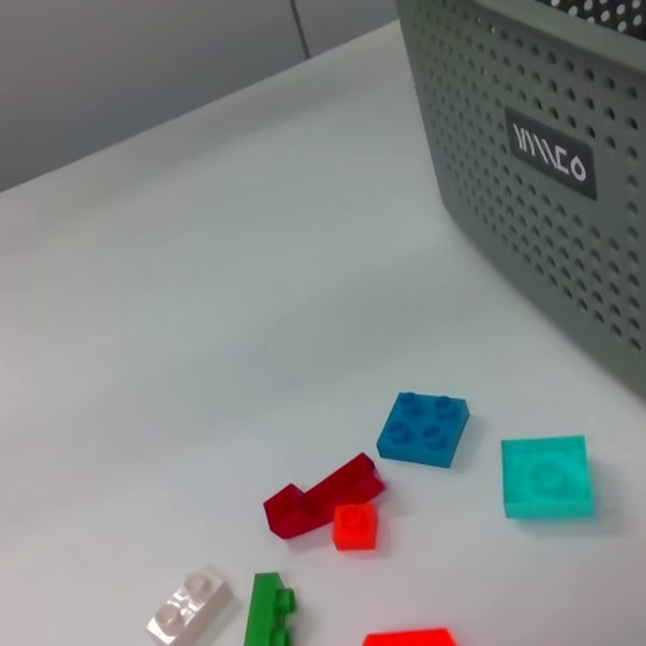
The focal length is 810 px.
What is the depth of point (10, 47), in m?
0.74
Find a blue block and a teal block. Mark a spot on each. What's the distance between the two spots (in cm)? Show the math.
Blue block: at (423, 428), depth ≈ 34.4 cm
Teal block: at (547, 477), depth ≈ 31.0 cm
Gap in the image plane ≈ 4.4 cm
Depth gap = 34.4 − 31.0 = 3.4 cm
Distance = √(gap in the image plane² + depth gap²) = √(4.4² + 3.4²) = 5.6 cm
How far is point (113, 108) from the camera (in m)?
0.79
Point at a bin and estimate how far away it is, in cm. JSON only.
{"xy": [575, 202], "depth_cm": 30.1}
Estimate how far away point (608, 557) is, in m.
0.29
